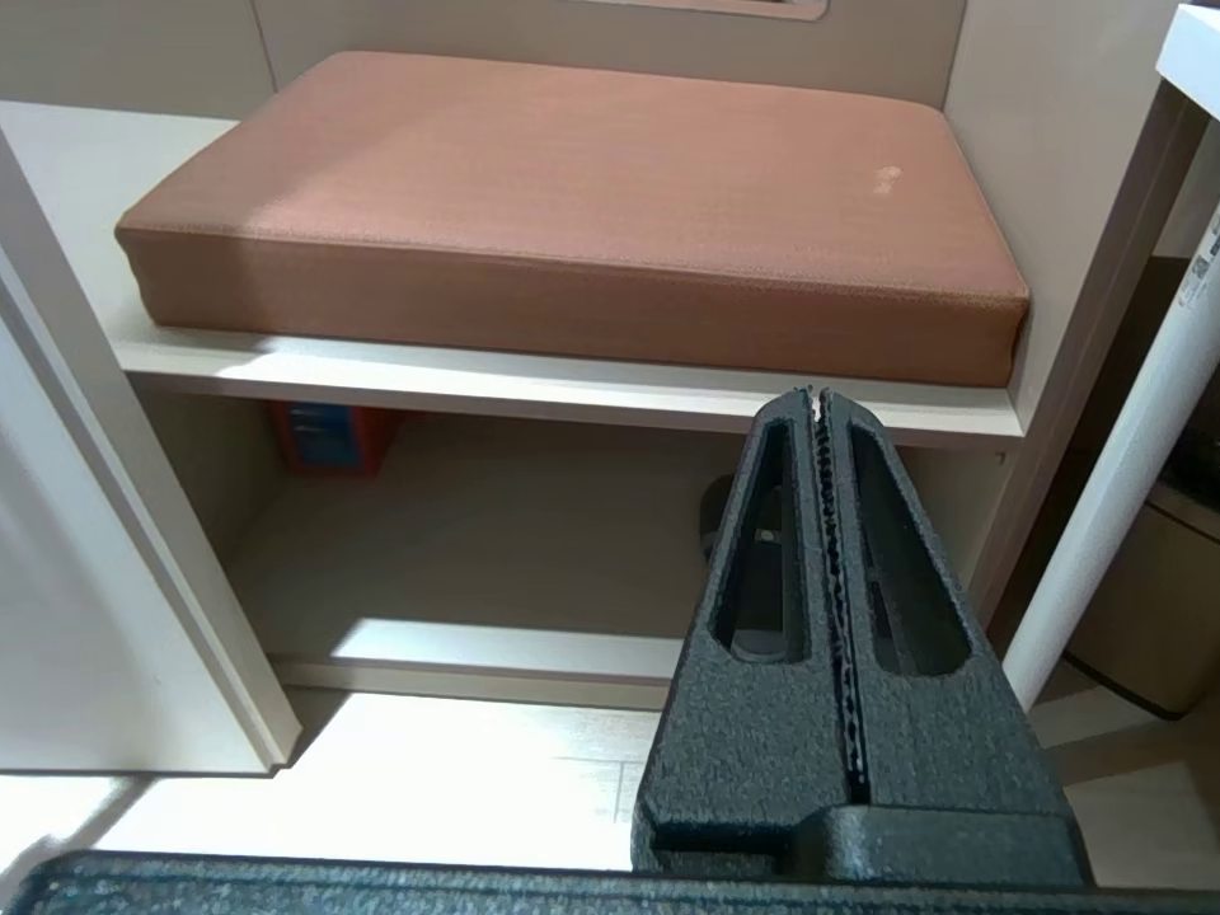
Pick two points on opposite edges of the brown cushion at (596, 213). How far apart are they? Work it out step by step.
Actual span ~ 65.8 cm
Opposite edges: (163, 180), (1004, 244)
Span in the image = sqrt((1004 - 163)**2 + (244 - 180)**2) = 843 px
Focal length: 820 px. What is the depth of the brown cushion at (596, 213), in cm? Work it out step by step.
Distance from the camera = focal length * actual span / span in the image = 820 * 65.8 / 843 = 64.0 cm
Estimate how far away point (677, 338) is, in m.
0.633
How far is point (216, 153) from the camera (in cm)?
66.2
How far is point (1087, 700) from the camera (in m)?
0.933
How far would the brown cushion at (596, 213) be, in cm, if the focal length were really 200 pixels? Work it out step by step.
Distance from the camera = focal length * actual span / span in the image = 200 * 65.8 / 843 = 15.6 cm
